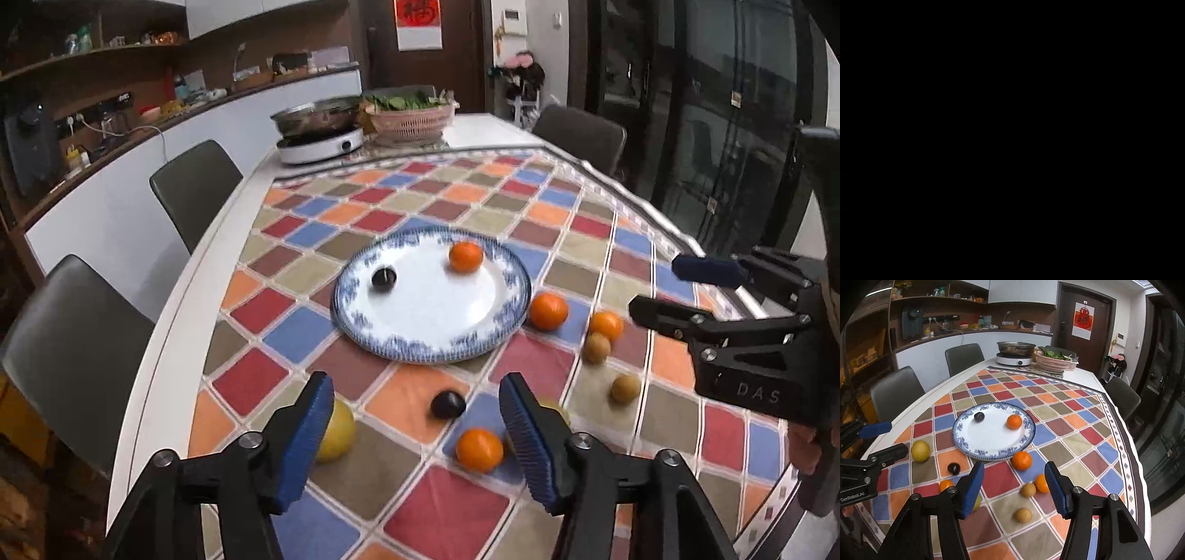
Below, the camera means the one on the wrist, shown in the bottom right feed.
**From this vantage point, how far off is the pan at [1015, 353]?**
72.8 centimetres

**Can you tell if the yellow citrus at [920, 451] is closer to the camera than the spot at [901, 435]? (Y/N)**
Y

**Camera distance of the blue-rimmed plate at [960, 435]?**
31.1 centimetres

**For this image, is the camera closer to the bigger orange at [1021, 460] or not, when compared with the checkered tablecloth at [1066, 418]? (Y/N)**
Y

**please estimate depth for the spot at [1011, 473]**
25.7 centimetres

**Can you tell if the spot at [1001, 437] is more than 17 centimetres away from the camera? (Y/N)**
Y

